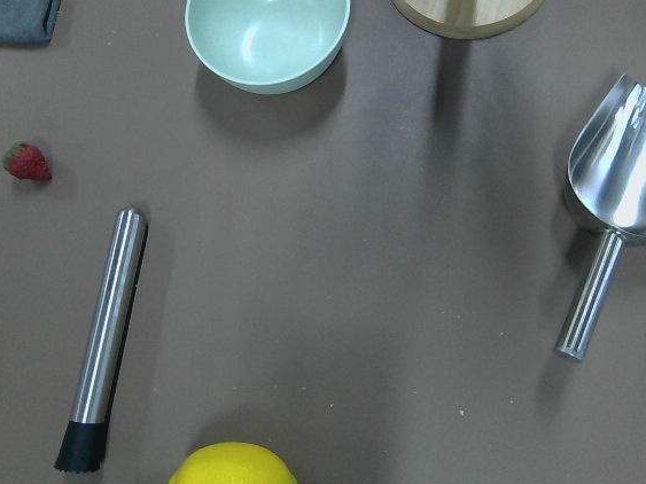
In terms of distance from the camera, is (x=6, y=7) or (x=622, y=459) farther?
(x=6, y=7)

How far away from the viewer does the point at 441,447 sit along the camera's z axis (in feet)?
1.272

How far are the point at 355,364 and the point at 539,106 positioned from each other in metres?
0.258

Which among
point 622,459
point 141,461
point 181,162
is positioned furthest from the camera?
point 181,162

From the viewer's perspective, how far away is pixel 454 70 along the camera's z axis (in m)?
0.449

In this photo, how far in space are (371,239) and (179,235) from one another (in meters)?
0.161

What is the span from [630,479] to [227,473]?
279 millimetres

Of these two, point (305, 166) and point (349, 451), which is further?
point (305, 166)

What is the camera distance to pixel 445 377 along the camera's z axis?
1.304 ft

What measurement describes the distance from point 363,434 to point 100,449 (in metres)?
0.202

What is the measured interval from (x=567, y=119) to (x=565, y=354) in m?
0.198

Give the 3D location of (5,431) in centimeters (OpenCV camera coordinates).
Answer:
(-25.7, 15.4, 43.5)

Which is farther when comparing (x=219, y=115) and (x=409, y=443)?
(x=219, y=115)

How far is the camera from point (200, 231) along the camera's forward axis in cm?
44.9

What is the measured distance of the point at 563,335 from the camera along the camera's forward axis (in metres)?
0.343

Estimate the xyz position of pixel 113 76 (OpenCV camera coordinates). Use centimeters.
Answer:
(-19.3, -15.3, 49.2)

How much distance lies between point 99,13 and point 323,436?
43.7 cm

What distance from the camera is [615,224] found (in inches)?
14.83

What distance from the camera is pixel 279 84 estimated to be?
0.415 m

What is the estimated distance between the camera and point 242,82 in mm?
415

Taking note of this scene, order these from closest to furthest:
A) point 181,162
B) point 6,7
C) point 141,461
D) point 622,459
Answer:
point 622,459
point 141,461
point 181,162
point 6,7

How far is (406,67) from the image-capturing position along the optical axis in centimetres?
45.5

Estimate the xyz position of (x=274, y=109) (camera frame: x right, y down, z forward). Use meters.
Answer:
(-0.042, -0.116, 0.463)
